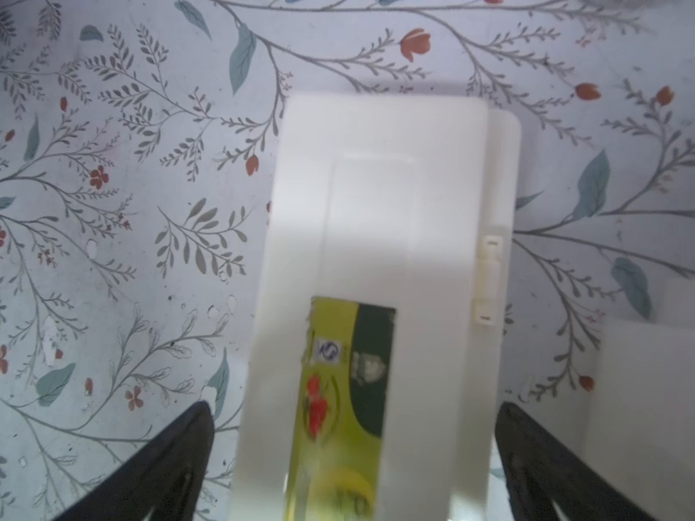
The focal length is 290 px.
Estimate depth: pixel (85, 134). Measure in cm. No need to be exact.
about 19 cm

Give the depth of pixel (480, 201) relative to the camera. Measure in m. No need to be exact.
about 0.10 m

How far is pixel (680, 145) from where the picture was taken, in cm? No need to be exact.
about 11 cm

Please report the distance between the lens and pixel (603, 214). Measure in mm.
about 117 mm

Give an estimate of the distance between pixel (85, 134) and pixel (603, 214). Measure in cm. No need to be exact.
about 29 cm

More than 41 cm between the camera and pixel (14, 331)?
nope

